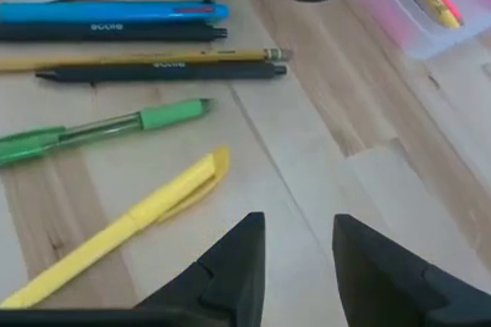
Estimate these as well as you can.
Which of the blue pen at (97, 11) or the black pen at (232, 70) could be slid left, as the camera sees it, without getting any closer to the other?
The blue pen.
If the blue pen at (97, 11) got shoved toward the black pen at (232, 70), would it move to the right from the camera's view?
Yes.
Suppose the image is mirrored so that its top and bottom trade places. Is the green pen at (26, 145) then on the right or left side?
Left.
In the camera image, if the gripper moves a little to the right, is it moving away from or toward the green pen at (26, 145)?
Away from.
